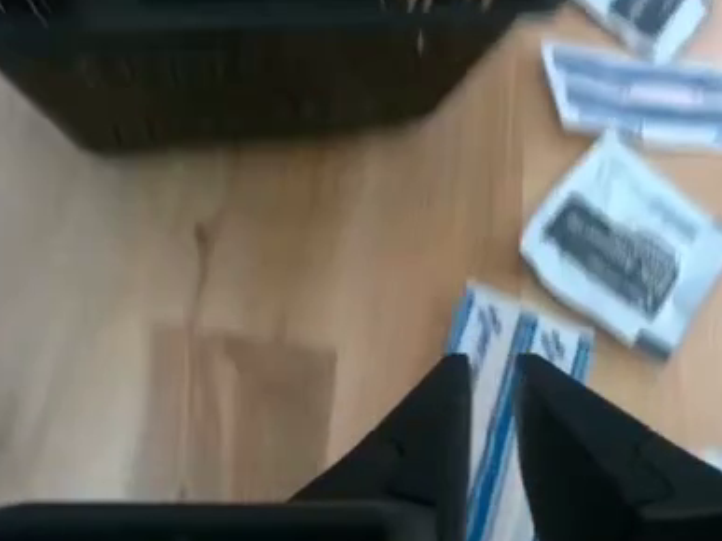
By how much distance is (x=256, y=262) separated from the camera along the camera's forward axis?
0.144 metres

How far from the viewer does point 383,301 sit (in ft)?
0.472

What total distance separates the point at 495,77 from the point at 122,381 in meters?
0.130

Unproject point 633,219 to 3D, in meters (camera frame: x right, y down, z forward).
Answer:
(0.077, -0.015, 0.162)

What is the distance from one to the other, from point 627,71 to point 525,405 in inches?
5.63

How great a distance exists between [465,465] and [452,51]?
8.5cm

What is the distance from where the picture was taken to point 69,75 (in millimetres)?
110

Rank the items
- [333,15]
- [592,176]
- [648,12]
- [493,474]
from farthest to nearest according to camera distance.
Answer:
1. [648,12]
2. [592,176]
3. [493,474]
4. [333,15]

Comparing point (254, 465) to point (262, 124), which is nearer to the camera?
point (254, 465)

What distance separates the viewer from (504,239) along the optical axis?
15.6cm

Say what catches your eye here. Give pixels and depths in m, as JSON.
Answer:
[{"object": "blue-striped bandage strip", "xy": [491, 441], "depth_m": 0.132}]

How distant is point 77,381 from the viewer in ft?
0.422

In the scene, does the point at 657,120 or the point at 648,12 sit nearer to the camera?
the point at 657,120

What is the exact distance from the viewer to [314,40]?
0.369ft

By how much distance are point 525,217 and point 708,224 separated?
0.058 m

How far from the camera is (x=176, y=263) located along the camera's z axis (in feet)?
0.464

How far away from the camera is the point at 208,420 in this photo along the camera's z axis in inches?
5.04

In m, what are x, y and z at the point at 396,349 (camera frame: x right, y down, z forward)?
(0.008, 0.018, 0.139)
